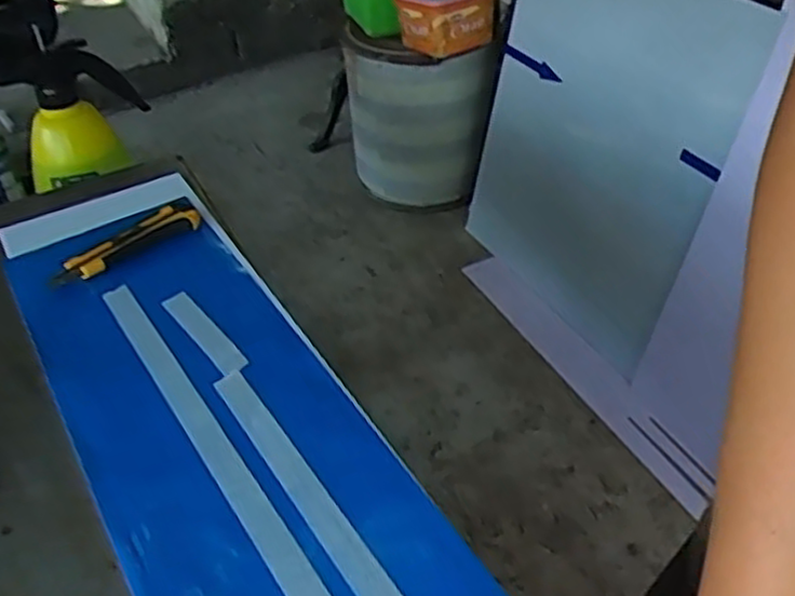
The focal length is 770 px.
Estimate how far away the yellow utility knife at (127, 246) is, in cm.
79.4
